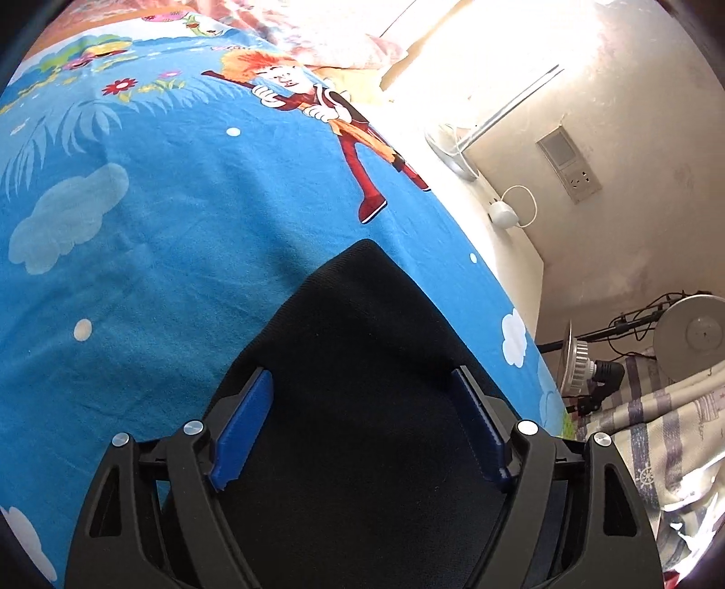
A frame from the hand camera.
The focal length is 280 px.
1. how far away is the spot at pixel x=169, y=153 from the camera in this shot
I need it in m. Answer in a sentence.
Along the camera's viewing axis, the spot at pixel x=169, y=153 is 0.142 m out.
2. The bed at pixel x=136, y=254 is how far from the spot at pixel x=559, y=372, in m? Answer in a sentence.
Measured in 3D, the distance from the spot at pixel x=559, y=372 to the bed at pixel x=136, y=254 is 0.585 m.
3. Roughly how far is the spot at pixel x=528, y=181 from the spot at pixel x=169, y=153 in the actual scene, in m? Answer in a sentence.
The distance from the spot at pixel x=528, y=181 to the spot at pixel x=169, y=153 is 0.687 m.
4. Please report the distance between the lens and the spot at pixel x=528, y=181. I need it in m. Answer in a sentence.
Looking through the camera, the spot at pixel x=528, y=181 is about 0.541 m away.
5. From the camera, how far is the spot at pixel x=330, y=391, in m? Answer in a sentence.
The distance from the camera to the spot at pixel x=330, y=391 comes out to 0.128 m.
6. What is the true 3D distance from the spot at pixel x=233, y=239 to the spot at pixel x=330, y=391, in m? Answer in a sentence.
The segment joining the spot at pixel x=233, y=239 and the spot at pixel x=330, y=391 has a length of 0.105 m.
